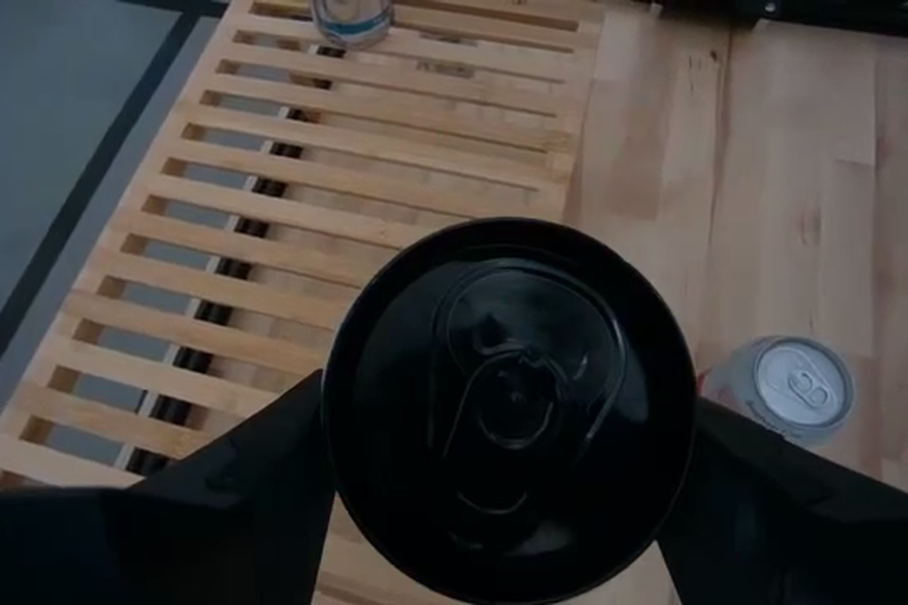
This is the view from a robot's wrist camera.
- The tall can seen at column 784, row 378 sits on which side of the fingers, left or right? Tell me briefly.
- Going by the photo, right.
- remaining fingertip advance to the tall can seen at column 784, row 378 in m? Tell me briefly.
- About 0.176 m, forward only.
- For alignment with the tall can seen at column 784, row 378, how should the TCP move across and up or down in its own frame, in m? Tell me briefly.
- Shift 0.180 m right and 0.086 m down.
